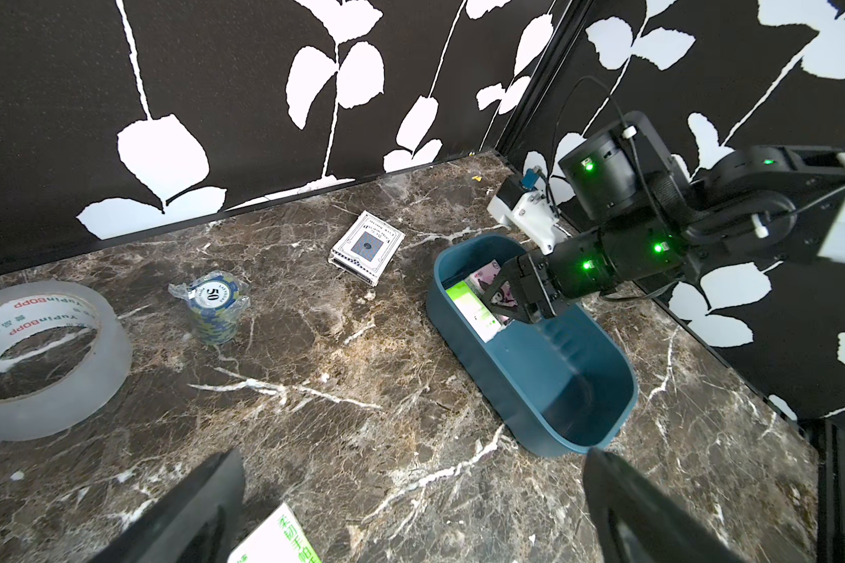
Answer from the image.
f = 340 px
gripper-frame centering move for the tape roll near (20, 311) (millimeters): left by 306, down by 54
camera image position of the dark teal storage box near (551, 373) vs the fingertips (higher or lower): higher
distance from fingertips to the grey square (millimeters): 359
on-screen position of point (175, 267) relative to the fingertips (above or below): above
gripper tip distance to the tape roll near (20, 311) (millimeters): 348
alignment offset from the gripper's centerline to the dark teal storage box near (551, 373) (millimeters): right by 168, down by 214
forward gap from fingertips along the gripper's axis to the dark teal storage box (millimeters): 273
